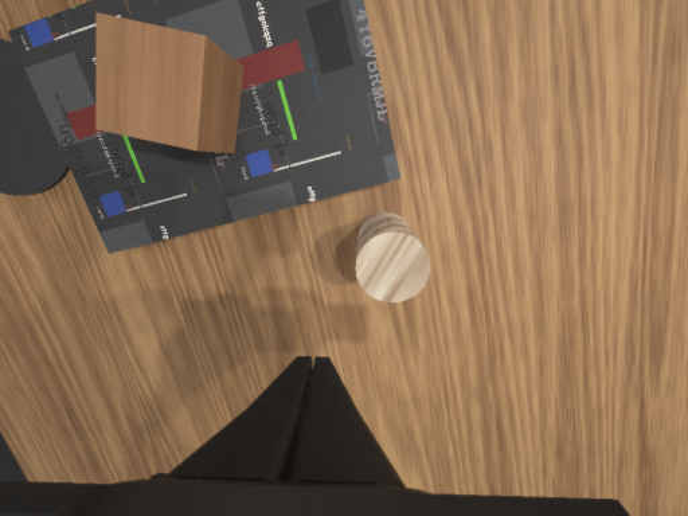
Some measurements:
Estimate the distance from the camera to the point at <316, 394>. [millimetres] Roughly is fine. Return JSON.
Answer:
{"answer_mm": 88}
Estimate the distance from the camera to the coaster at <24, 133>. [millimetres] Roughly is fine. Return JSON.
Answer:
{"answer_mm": 220}
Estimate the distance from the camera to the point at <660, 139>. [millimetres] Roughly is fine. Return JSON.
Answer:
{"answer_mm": 204}
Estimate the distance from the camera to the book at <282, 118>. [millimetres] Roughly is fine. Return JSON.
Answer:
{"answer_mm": 179}
